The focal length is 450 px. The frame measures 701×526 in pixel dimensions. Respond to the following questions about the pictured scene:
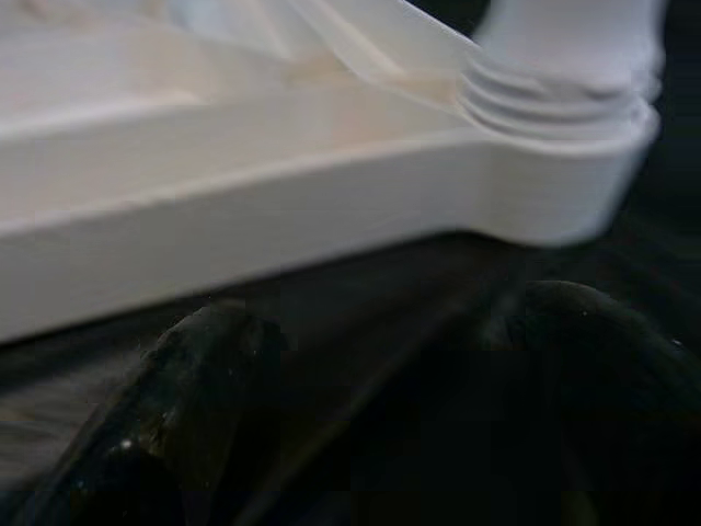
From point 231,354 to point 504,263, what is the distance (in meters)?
0.079

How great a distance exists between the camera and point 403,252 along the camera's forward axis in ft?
0.416

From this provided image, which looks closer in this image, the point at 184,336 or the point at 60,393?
the point at 184,336

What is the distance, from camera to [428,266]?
0.124 m

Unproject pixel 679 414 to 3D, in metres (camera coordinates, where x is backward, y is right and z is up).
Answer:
(-0.060, 0.045, -0.022)

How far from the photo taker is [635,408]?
0.066m

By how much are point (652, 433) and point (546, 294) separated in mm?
33

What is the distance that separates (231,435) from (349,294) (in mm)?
49

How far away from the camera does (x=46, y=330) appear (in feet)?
0.369

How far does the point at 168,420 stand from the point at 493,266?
0.092 metres

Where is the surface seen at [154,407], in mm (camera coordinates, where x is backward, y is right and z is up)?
(-61, -27, -21)

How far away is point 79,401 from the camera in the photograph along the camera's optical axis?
0.101 meters

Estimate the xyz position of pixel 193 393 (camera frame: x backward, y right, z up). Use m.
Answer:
(-0.066, -0.024, -0.021)

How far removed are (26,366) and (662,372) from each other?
0.133 m

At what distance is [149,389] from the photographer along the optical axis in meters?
0.063

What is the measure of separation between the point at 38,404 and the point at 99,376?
0.046 ft

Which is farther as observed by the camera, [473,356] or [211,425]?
[473,356]

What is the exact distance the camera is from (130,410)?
0.198 ft

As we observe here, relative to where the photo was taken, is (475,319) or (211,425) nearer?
(211,425)

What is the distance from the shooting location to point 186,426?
63 millimetres

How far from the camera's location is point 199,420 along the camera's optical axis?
6.7 centimetres
